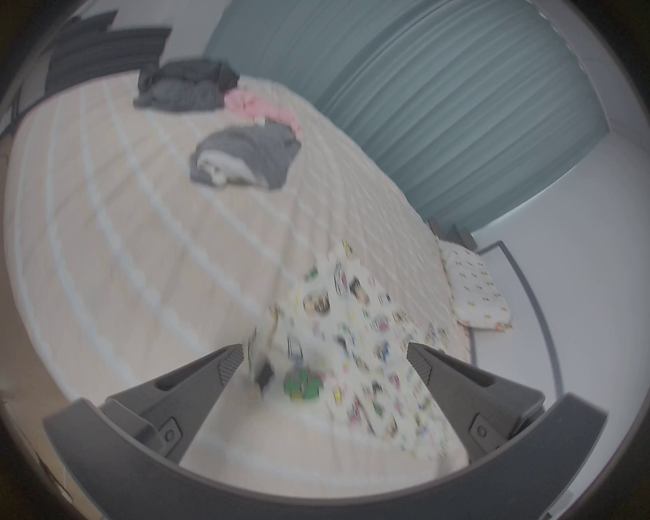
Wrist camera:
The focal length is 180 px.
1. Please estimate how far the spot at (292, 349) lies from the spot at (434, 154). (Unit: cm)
approx. 160.1 centimeters
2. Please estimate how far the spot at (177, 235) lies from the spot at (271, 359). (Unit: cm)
approx. 19.0 centimeters
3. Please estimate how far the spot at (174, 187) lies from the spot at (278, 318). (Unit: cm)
approx. 24.9 centimeters
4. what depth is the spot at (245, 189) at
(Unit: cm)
approx. 28.8 centimeters
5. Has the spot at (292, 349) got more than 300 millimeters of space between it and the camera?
no
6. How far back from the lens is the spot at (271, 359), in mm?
approx. 172 millimeters
